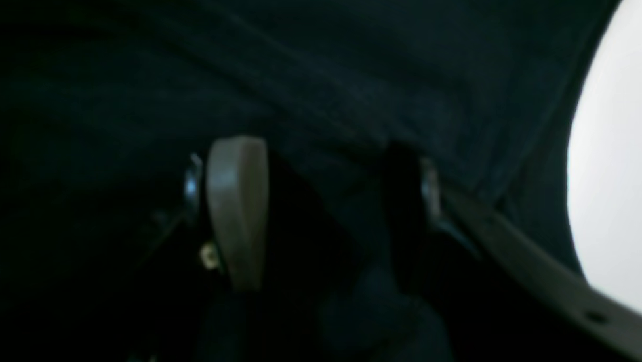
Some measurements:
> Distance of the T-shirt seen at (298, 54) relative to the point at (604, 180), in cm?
12.3
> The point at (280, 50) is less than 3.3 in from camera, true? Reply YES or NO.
NO
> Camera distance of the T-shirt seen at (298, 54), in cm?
11.4
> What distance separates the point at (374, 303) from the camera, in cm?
11.9
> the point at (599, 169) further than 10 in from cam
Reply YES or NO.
NO
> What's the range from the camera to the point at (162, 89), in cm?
11.2
